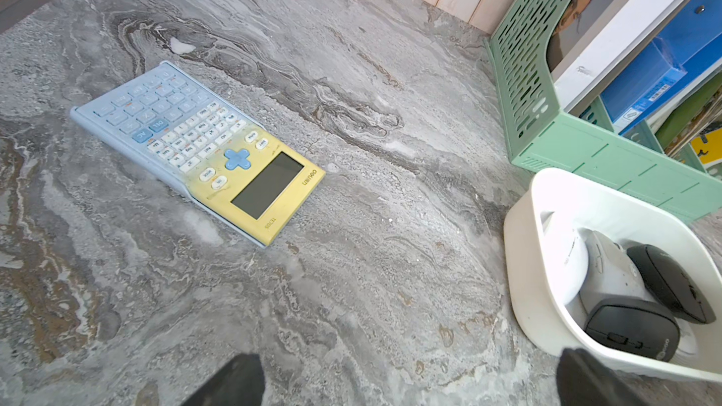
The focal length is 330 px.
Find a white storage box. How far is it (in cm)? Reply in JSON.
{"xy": [602, 208], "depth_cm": 36.7}
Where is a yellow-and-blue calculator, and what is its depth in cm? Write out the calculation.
Pixel: (162, 120)
Edges: (116, 87), (296, 210)
Size in pixels = √((296 − 116)² + (210 − 87)²) = 218 px
Physical size ≈ 15.9 cm
Distance from the camera = focal length × physical size / size in pixels = 330 × 15.9 / 218 = 24.1 cm
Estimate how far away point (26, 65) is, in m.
0.25
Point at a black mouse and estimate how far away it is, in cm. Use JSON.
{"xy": [664, 276], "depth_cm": 34.0}
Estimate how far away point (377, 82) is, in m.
0.40
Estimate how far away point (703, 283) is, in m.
0.36
